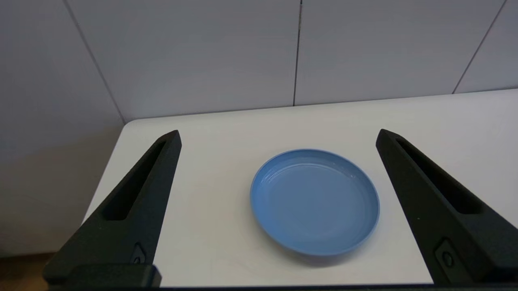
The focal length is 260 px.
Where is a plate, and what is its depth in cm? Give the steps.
Position in the image: (315, 201)
Opposite edges: (250, 196), (379, 208)
Apparent size = √((379 - 250)² + (208 - 196)²) = 130 px
Physical size ≈ 19.6 cm
Depth = focal length · physical size / apparent size = 260 · 19.6 / 130 = 39.2 cm
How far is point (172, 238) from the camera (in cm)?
39.2
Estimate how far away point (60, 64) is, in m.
0.501
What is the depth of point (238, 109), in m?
0.619
